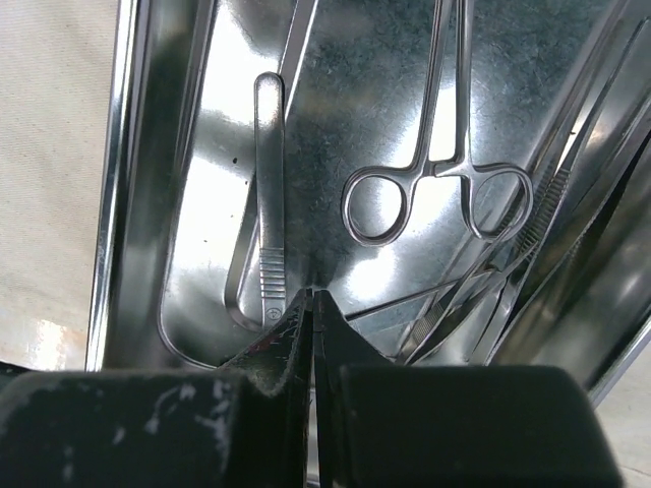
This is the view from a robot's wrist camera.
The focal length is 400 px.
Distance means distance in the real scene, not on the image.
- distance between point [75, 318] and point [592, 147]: 20.7 cm
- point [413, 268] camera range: 15.4 cm
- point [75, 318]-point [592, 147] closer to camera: point [592, 147]
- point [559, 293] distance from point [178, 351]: 15.4 cm
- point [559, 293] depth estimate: 15.2 cm
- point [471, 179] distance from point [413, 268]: 3.9 cm
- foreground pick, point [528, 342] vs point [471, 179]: point [471, 179]
